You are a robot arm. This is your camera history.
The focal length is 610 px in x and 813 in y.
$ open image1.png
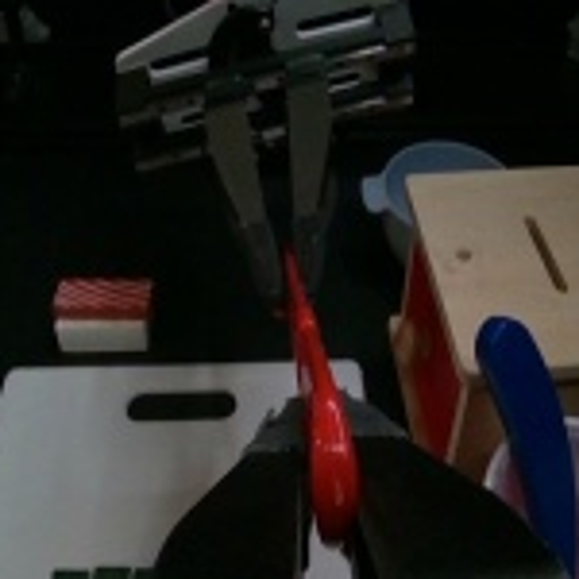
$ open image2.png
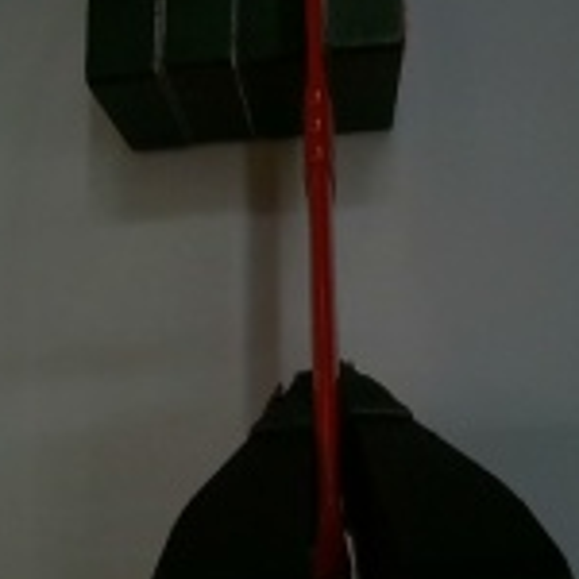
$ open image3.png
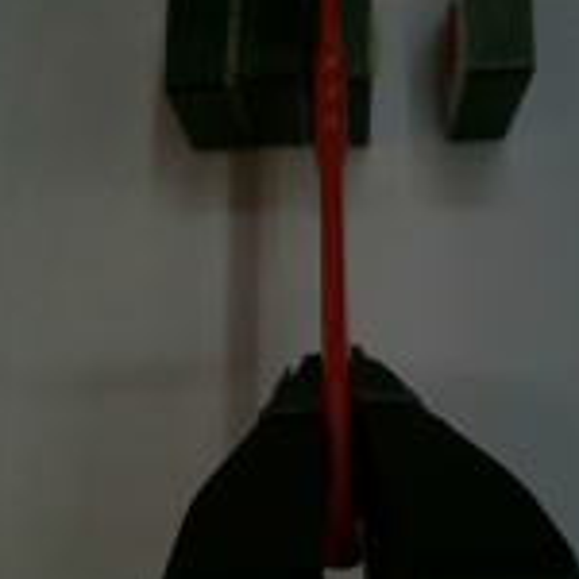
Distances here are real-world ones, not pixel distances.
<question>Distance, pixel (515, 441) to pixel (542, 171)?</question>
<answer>About 6.7 cm</answer>
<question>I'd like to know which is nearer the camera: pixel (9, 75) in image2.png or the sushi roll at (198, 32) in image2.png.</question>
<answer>The sushi roll at (198, 32) in image2.png</answer>
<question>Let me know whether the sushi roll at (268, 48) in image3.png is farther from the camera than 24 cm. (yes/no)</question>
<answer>No</answer>
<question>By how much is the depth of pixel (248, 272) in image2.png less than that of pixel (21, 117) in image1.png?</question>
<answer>51.0 cm</answer>
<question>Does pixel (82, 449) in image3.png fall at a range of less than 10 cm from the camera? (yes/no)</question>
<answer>No</answer>
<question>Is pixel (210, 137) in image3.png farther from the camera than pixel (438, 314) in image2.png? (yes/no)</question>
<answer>Yes</answer>
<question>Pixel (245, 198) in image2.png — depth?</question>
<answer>About 18.8 cm</answer>
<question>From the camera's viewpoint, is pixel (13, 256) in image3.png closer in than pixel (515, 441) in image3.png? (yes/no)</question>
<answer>No</answer>
